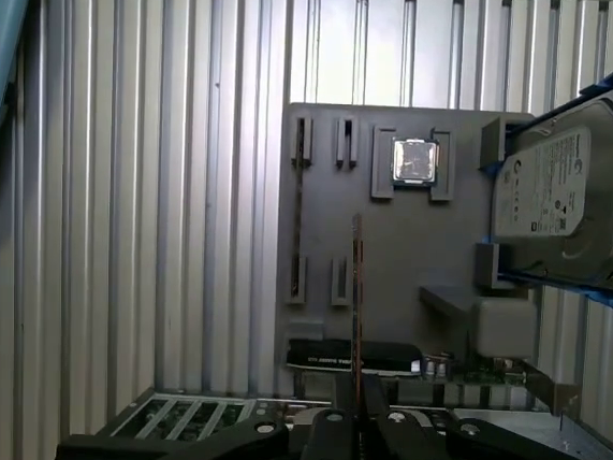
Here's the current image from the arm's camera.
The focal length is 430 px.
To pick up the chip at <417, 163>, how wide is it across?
approx. 3.5 centimetres

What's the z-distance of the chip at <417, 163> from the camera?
approx. 32.8 centimetres

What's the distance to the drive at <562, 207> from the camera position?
approx. 24.4 centimetres

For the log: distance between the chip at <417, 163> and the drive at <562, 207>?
approx. 11.6 centimetres

